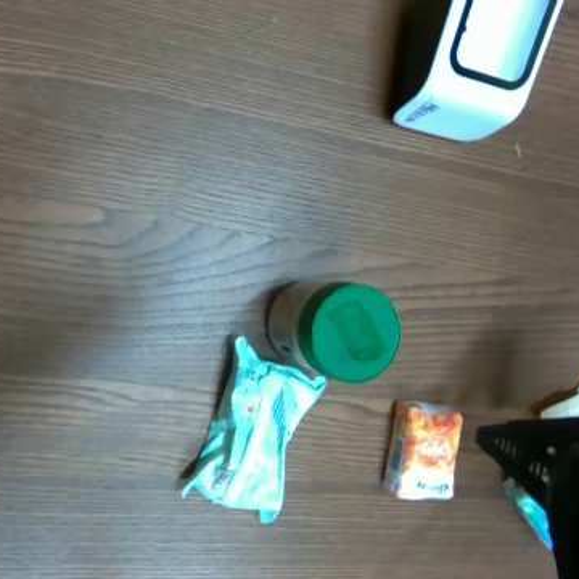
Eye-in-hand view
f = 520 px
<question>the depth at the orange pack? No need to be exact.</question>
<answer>42 cm</answer>
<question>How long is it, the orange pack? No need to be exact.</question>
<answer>8 cm</answer>
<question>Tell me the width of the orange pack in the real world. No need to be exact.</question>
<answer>5 cm</answer>
